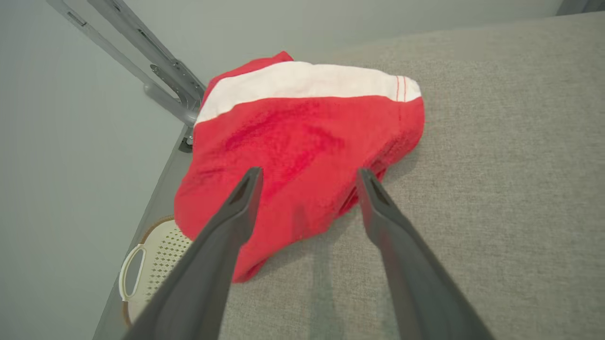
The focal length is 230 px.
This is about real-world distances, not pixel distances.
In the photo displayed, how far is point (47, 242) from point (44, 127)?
23.9 centimetres

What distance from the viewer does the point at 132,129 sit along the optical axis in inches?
24.12

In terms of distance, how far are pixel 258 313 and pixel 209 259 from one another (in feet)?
0.507

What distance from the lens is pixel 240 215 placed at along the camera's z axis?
0.079m

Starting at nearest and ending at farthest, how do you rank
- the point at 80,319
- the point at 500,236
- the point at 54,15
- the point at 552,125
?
1. the point at 500,236
2. the point at 552,125
3. the point at 54,15
4. the point at 80,319

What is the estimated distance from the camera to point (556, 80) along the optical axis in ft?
0.624

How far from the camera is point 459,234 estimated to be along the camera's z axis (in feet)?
0.520

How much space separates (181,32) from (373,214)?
752 mm

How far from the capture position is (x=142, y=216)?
2.098 feet

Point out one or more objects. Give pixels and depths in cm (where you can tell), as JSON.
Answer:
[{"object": "white band", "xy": [306, 80]}, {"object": "white perforated basket", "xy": [155, 264], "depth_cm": 55.1}]

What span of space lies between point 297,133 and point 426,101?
13.2 cm

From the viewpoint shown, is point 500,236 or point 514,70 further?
point 514,70

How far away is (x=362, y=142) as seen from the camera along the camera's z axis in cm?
17.5

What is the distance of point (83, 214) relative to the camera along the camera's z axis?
0.511 m

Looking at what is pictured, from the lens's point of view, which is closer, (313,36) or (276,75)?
(276,75)

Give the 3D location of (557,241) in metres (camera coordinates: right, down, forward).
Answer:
(0.162, 0.051, 0.137)

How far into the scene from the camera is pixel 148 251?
0.539m

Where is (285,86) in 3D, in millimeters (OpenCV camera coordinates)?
(-16, -71, 218)
